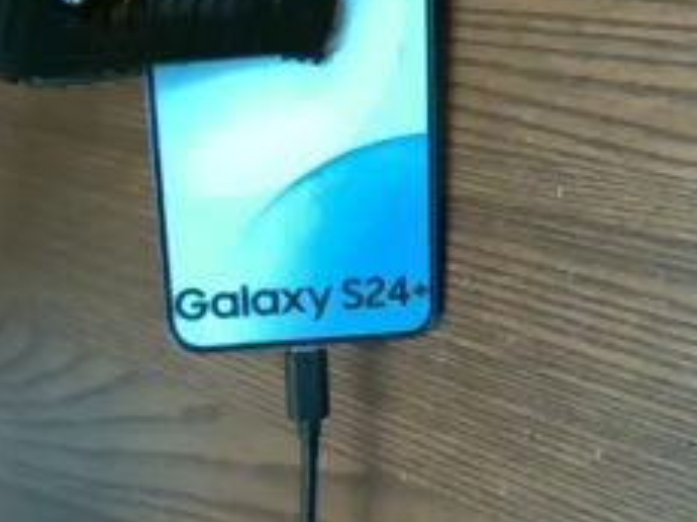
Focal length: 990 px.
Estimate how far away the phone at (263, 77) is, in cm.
27.4
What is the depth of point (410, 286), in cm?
28.1
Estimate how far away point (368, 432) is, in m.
0.314
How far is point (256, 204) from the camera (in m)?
0.277
